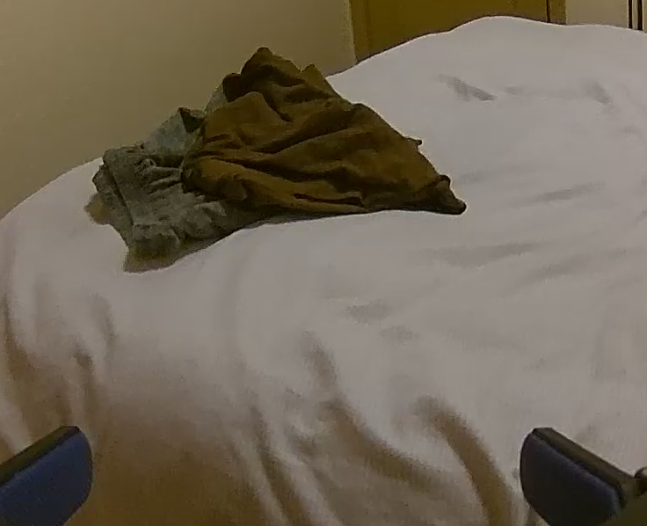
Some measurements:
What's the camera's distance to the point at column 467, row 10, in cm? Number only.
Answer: 241.3
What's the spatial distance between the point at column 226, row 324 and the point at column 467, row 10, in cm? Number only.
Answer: 233.7
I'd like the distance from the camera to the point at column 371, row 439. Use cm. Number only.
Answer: 32.4
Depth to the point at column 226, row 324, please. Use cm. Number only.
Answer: 40.8
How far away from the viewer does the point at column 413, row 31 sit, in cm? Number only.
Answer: 259.8
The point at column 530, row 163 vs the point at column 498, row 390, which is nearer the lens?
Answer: point at column 498, row 390
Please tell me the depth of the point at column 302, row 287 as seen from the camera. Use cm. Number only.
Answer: 44.0
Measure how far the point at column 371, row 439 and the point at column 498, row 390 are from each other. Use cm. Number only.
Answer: 7.4
